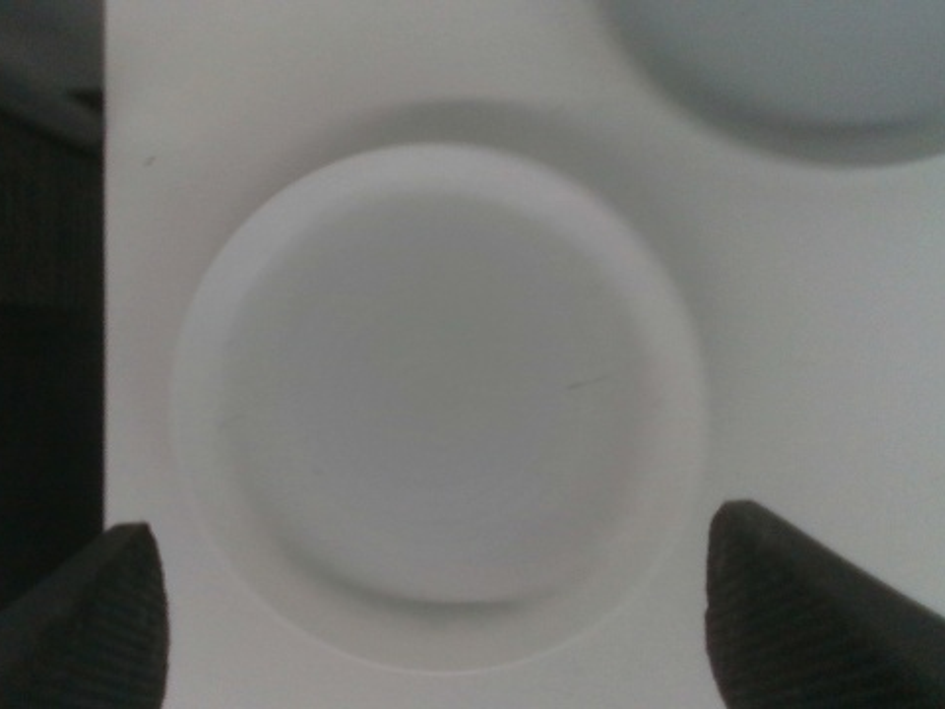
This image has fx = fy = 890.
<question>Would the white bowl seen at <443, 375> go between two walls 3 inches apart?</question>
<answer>No</answer>
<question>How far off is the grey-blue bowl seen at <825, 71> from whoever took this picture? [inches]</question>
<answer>12.7</answer>
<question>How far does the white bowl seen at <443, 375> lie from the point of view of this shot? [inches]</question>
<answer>13.1</answer>
